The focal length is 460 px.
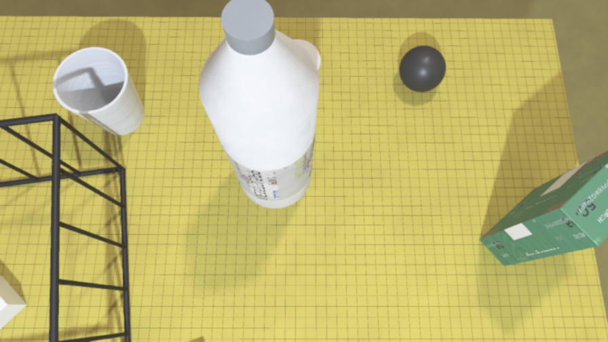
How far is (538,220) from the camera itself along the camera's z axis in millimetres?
407

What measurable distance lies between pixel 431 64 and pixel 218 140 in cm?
27.4

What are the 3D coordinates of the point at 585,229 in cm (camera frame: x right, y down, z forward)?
(22.4, 4.6, 36.4)

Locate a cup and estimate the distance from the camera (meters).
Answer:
(98, 87), 0.554 meters

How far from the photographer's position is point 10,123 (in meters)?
0.399

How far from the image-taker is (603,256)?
3.881 ft

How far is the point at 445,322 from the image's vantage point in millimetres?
510

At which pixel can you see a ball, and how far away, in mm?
(422, 68), 542 mm

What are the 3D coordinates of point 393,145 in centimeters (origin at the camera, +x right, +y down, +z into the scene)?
(11.1, -3.2, 57.0)

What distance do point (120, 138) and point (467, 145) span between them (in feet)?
1.417

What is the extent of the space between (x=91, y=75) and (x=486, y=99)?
487 millimetres

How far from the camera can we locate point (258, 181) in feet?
1.425

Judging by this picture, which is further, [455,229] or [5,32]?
[5,32]

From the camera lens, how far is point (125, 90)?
0.492 meters

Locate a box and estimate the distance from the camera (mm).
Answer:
(555,216), 382 mm

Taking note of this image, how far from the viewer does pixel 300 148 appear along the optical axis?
38.1 cm

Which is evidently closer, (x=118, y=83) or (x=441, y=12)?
(x=118, y=83)

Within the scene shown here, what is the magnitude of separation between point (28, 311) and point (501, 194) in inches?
22.15

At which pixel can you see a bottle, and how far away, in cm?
[262, 104], 30.2 cm

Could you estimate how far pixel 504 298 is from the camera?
0.518 metres

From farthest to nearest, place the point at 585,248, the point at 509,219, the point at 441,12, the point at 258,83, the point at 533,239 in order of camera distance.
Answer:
the point at 441,12
the point at 509,219
the point at 533,239
the point at 585,248
the point at 258,83
